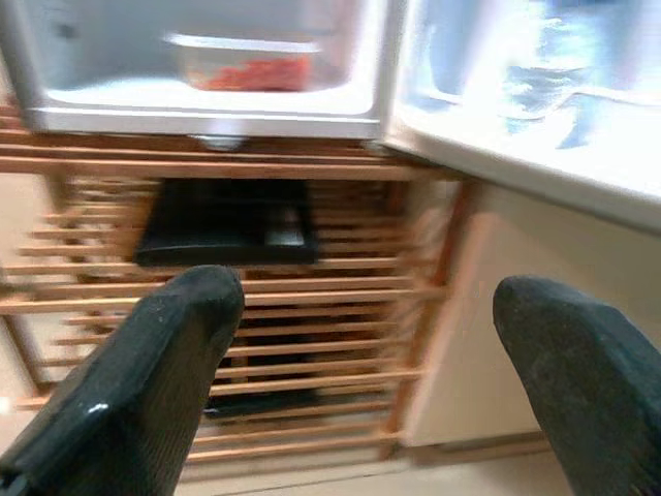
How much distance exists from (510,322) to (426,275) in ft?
1.786

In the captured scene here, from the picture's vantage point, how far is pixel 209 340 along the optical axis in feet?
0.269

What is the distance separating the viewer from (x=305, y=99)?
1.645 feet

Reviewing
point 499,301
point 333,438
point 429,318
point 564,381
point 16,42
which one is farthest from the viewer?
point 333,438

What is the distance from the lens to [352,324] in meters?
0.775

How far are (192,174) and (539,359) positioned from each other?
0.426 metres

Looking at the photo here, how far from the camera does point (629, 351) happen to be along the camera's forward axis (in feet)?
0.208

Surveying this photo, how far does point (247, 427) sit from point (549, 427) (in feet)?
2.839

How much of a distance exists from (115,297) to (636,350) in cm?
58.4

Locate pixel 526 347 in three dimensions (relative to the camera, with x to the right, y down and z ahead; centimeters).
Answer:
(4.0, 2.1, 8.8)

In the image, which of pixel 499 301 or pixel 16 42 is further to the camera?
pixel 16 42

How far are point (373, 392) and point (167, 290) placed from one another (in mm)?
869

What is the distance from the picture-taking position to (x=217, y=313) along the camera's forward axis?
0.277 feet

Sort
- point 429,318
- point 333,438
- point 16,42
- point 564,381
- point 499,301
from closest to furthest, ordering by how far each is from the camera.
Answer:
1. point 564,381
2. point 499,301
3. point 16,42
4. point 429,318
5. point 333,438

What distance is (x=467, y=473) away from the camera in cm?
83.8

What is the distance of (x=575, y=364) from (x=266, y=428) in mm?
876

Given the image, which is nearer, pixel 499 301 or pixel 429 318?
pixel 499 301

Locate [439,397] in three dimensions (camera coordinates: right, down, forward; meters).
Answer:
(0.182, 0.260, 0.725)

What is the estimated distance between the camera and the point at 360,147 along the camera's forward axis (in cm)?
50.8

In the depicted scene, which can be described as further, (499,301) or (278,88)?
(278,88)

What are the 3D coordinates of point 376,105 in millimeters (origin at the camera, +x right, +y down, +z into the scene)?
(49, -162, 481)

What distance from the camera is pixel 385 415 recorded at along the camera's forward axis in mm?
844

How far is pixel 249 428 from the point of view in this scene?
85.1 cm
